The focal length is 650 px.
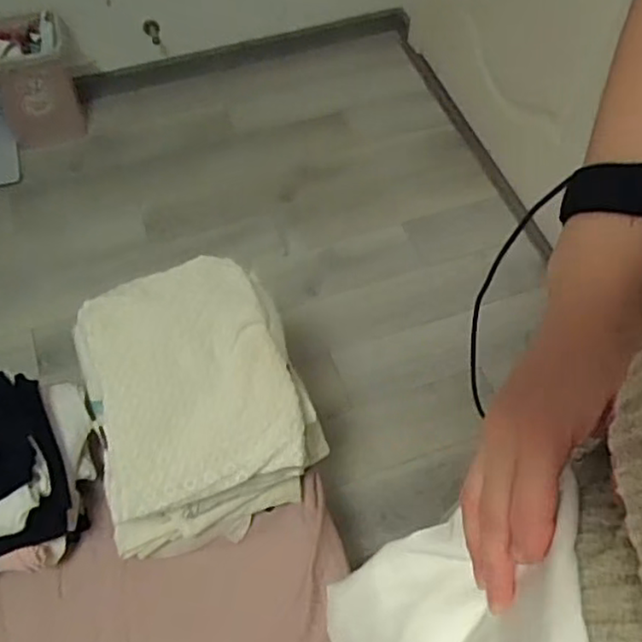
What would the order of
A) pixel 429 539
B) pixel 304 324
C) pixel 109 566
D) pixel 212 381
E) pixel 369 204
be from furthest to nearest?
pixel 369 204 → pixel 304 324 → pixel 109 566 → pixel 212 381 → pixel 429 539

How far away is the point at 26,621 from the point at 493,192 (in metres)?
1.373

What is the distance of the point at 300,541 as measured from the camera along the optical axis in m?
0.932

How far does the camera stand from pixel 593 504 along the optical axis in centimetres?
28.4

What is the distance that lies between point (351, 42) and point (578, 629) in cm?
187.6

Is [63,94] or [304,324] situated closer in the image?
[304,324]

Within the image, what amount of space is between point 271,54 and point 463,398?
1.107 meters

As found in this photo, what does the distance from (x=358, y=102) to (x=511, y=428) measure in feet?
5.617

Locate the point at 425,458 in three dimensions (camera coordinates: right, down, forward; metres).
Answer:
(0.215, 0.282, 1.338)

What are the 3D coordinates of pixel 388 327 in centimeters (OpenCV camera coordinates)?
(15.7, 1.5, 150.6)

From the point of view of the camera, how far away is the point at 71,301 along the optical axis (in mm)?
1551

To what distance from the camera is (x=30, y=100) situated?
1565 millimetres

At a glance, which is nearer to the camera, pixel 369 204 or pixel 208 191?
pixel 369 204

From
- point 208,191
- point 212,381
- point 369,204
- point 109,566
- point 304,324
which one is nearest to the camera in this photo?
point 212,381

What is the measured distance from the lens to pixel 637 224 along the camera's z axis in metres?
0.290

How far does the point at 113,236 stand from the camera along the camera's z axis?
5.298 ft

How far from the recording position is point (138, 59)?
1.713 metres

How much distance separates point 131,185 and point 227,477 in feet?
3.738

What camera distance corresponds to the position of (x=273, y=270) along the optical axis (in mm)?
1495

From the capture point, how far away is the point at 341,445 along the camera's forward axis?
52.22 inches

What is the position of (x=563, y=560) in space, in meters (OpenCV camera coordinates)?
(0.098, 0.097, 0.263)

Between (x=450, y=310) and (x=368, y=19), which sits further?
(x=368, y=19)

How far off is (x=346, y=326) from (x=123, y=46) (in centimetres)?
93.7
